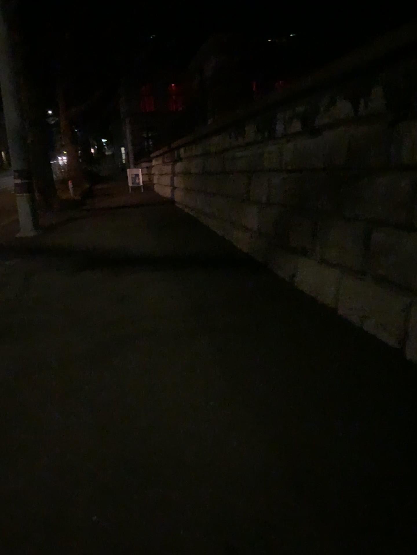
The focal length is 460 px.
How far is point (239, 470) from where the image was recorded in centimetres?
230

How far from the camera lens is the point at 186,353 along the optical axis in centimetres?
382

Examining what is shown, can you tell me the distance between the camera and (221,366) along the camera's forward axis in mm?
3520

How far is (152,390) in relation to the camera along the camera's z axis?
323cm

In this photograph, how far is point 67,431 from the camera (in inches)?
109

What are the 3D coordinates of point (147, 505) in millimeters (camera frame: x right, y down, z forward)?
(-274, 1072, 2117)

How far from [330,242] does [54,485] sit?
3405 mm

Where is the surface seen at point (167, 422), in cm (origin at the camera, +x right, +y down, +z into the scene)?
(-24, 92, 280)

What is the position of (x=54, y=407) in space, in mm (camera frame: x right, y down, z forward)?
(-1023, 911, 3086)

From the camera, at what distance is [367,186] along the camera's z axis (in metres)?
4.01

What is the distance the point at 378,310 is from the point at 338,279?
0.72 metres

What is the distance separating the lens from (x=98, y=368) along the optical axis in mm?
3645

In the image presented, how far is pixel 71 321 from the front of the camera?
482 centimetres

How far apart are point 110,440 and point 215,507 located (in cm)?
83

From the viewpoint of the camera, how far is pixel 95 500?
85.6 inches
